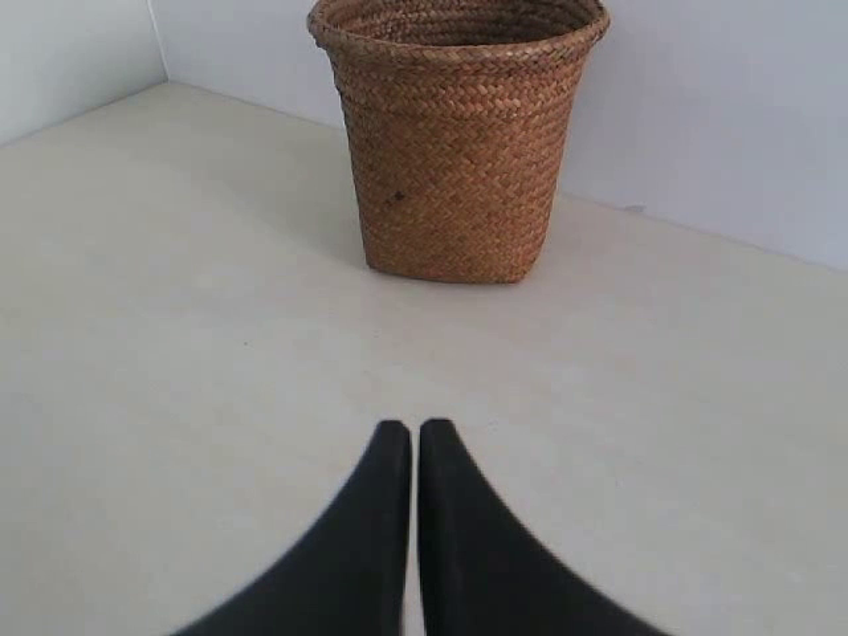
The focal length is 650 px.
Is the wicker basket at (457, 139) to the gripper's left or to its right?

right

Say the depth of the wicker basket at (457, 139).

around 53.4 centimeters

